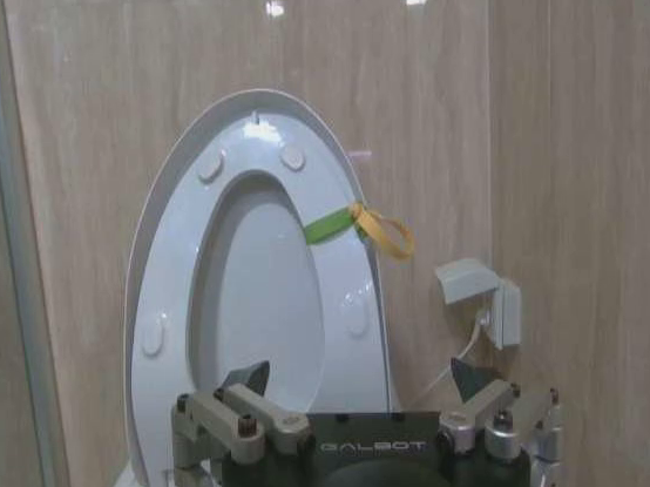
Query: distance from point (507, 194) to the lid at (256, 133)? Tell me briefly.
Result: About 20.9 in apart.
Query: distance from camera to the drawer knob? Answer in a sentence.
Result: I don't see a drawer knob.
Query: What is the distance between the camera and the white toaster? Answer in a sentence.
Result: I can't answer that: there isn't a white toaster in the photo.
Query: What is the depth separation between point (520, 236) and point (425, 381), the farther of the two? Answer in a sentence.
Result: I'd say 7.3 in.
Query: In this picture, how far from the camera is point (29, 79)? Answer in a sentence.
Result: The camera is 35.1 in from point (29, 79).
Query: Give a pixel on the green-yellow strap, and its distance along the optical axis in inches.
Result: (367, 223), 21.0 in
